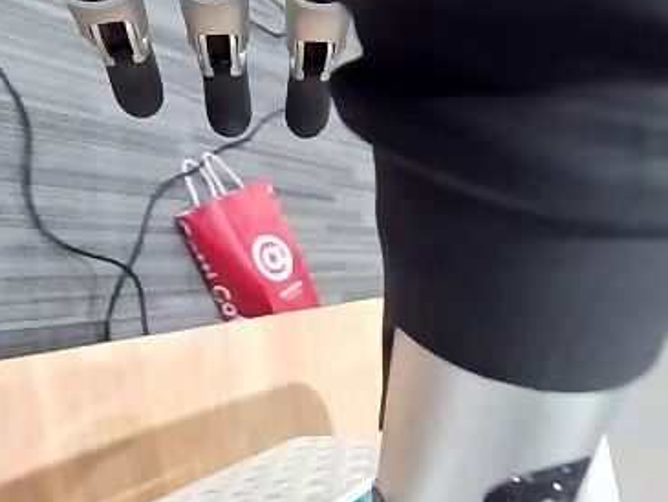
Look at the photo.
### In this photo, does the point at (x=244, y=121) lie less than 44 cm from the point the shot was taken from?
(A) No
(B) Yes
B

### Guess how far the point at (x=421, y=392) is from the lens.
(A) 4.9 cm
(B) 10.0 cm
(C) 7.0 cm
C

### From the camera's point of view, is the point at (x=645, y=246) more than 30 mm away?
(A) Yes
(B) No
A

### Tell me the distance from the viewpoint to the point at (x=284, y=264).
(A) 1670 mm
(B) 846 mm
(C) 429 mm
B

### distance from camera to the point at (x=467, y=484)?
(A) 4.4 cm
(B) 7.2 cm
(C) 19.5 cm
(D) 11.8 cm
B

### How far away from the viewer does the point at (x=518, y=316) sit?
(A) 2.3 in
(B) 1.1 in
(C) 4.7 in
A

